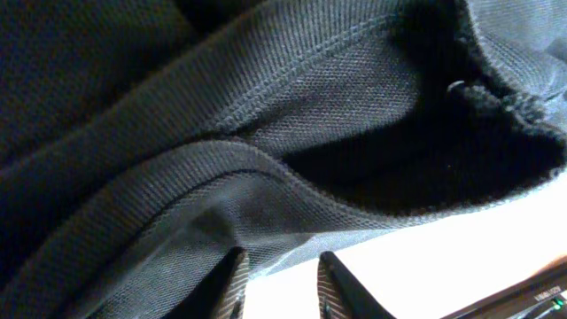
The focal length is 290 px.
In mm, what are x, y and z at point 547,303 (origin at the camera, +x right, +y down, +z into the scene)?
(323, 176, 351)

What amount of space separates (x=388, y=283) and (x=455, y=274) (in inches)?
3.48

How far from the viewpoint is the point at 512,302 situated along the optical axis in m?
0.35

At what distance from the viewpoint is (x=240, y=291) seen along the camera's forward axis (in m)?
0.09

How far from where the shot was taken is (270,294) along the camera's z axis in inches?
7.08

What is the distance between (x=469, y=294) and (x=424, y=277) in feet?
0.40

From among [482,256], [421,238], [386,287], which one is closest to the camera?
[421,238]

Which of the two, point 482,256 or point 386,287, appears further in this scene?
point 482,256

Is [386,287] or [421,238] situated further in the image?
[386,287]

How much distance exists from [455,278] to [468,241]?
6.4 cm

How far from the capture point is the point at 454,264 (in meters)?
0.25

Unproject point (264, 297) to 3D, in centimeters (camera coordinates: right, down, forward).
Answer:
(-1.3, 8.5, 17.9)

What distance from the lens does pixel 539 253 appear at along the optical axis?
1.064 feet

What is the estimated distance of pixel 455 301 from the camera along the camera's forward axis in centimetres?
32.0

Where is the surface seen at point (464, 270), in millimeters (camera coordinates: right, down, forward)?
(171, 105, 270)

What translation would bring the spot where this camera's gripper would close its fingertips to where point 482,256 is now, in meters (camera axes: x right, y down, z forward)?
(0.185, 0.056, 0.170)

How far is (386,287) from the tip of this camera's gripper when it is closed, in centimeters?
17.4

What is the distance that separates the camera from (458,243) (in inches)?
9.05

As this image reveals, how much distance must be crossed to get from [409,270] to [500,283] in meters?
0.19

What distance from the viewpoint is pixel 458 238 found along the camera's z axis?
22.6cm

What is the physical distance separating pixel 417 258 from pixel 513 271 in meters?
0.20

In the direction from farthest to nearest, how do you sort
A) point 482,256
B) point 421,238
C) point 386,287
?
point 482,256 > point 386,287 > point 421,238

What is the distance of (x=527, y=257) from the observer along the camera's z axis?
315mm

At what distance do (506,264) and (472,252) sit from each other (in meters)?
0.09
